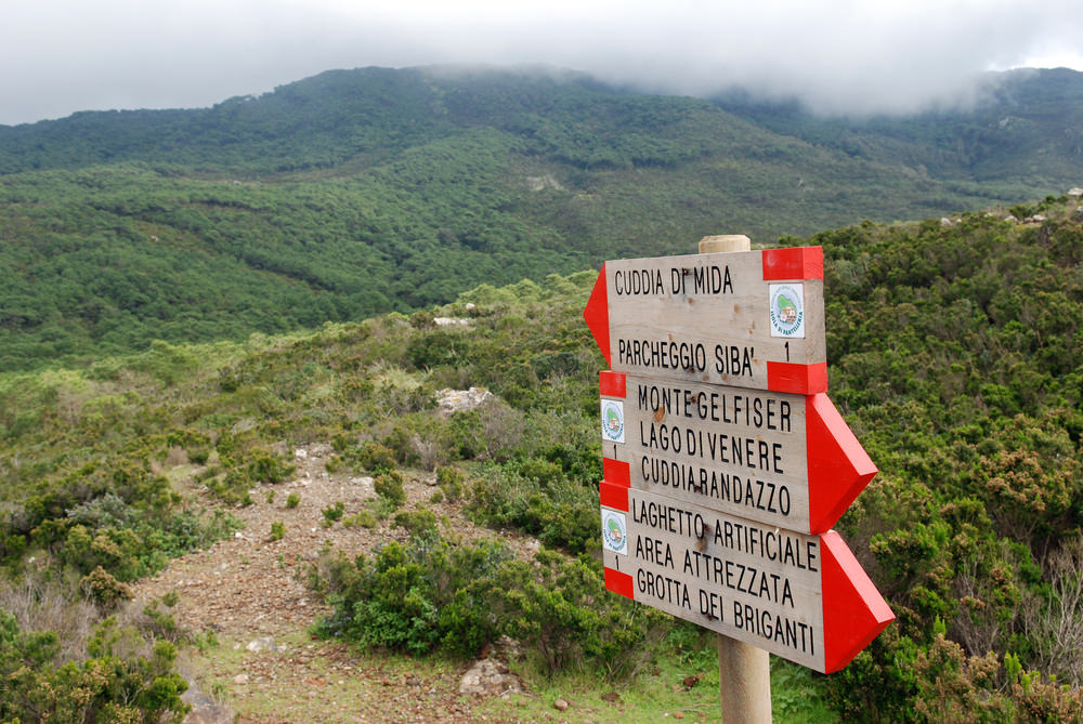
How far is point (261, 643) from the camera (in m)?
4.082
